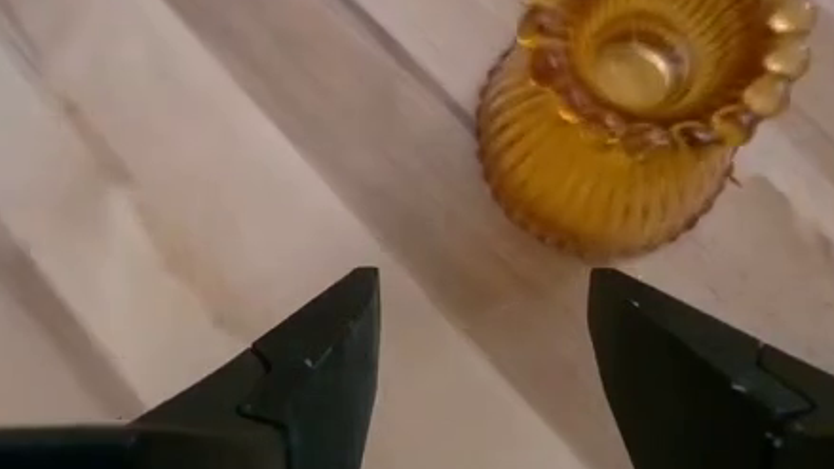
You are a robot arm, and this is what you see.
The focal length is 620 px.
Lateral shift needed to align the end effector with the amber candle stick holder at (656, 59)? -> It comes to 22 mm to the right.
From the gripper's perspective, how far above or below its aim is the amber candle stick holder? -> That's 42 mm up, gripper frame.
